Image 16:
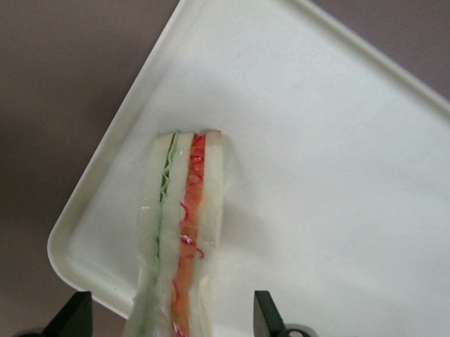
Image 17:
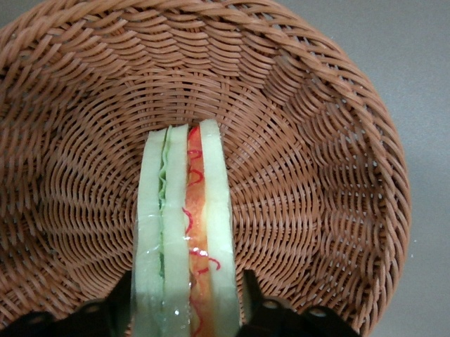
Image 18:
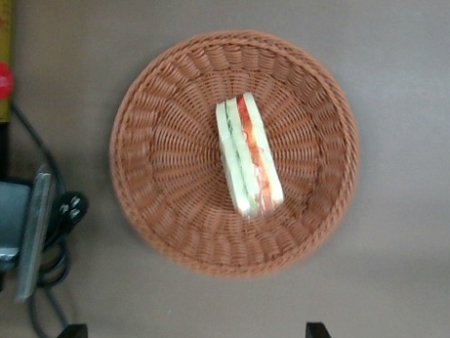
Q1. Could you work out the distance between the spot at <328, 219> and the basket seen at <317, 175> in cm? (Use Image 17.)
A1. 3.4 centimetres.

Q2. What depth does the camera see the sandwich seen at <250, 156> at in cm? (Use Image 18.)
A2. 40.3 centimetres.

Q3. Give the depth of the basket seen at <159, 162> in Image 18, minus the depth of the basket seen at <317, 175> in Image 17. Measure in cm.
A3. 29.5 centimetres.

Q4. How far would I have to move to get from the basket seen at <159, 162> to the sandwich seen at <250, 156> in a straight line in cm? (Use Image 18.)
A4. 13.9 centimetres.

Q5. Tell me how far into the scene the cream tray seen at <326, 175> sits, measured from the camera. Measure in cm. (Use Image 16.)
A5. 23.6 centimetres.

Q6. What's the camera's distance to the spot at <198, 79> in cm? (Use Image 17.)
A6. 17.8 centimetres.

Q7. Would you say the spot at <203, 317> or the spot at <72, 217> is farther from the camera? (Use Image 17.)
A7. The spot at <72, 217>.

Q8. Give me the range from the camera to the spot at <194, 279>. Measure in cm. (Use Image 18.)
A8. 52.1 centimetres.

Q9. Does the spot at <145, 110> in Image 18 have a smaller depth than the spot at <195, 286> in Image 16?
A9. No.

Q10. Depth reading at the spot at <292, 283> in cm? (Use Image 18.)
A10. 51.6 centimetres.

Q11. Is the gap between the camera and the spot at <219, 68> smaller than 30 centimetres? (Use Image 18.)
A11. No.

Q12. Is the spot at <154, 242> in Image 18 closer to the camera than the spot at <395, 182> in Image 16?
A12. No.

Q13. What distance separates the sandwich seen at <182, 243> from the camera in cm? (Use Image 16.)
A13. 18.2 centimetres.

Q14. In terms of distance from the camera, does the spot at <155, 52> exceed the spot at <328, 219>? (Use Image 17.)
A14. No.

